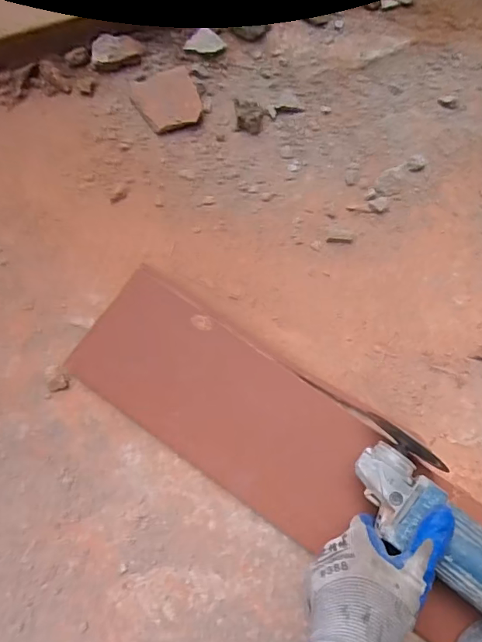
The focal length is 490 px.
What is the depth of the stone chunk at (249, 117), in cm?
56.4
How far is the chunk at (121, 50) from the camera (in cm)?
60.1
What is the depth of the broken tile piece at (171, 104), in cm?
58.1
